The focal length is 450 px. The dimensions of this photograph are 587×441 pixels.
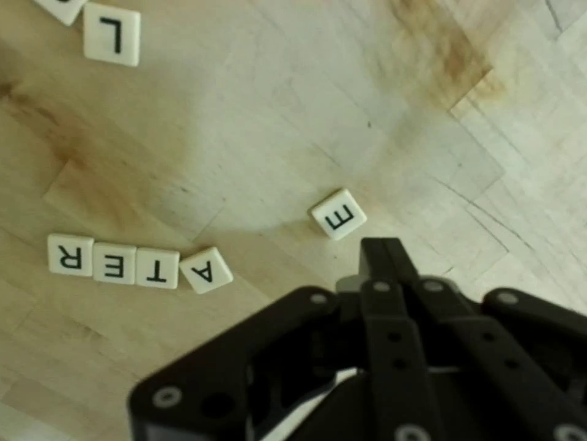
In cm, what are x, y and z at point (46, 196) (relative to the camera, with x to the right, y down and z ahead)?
(-10.5, -1.0, 19.2)

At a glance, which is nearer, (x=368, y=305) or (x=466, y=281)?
(x=368, y=305)

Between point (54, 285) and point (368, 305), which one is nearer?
point (368, 305)

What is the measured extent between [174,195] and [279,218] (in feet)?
0.153

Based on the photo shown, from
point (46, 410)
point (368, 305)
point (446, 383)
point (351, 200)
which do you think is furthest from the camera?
point (46, 410)

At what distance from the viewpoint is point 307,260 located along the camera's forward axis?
212 millimetres

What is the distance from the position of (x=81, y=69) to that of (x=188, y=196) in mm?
63

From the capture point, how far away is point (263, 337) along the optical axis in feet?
0.338

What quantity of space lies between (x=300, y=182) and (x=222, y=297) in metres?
0.070

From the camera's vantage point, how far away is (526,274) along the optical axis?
221 mm

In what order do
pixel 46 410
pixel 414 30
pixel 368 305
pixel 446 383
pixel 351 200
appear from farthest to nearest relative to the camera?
pixel 46 410, pixel 351 200, pixel 414 30, pixel 368 305, pixel 446 383

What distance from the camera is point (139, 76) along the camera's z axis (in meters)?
0.173

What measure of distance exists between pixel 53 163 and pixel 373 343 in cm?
15.6

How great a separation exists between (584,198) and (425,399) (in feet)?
0.573

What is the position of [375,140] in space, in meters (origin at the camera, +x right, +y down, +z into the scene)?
(0.035, -0.034, 0.189)

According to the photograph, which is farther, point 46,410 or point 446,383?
point 46,410

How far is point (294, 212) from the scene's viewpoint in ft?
0.660

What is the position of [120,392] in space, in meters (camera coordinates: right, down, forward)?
(-0.093, 0.092, 0.240)

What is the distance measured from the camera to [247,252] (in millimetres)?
208

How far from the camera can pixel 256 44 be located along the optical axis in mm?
171

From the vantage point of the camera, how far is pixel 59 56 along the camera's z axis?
169 millimetres

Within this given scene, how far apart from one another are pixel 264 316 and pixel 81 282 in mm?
135

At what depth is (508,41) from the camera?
0.174m
